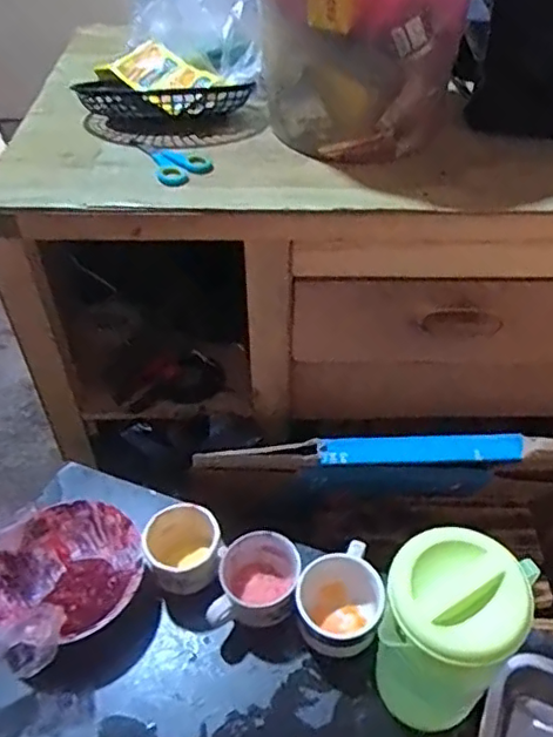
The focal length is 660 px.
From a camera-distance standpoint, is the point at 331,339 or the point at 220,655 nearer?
the point at 220,655

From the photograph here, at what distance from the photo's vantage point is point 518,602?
19.62 inches

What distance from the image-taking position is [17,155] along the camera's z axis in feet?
2.653

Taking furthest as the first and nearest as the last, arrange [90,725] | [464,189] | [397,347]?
[397,347]
[464,189]
[90,725]

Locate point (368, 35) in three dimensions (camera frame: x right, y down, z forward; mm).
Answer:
(96, -347, 683)

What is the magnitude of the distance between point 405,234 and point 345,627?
42.7 cm

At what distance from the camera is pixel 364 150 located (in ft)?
2.504

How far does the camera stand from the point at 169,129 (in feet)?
2.705

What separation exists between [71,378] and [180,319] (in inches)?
8.19

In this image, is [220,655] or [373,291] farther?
[373,291]

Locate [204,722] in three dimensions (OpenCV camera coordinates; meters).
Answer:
(-0.069, 0.343, 0.646)

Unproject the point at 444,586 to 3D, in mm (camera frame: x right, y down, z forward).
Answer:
(132, 172, 516)

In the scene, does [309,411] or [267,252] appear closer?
[267,252]

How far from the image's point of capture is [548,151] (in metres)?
0.788

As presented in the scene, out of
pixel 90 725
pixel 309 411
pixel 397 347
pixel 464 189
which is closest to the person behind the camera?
pixel 90 725

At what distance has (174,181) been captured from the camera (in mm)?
748

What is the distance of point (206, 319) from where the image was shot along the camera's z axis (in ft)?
3.474

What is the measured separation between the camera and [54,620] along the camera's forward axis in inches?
25.61

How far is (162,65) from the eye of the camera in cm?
89.3

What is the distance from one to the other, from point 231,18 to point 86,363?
0.553 metres

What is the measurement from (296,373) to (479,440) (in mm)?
261

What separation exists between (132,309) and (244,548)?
1.502 ft

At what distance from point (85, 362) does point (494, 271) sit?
0.648 metres
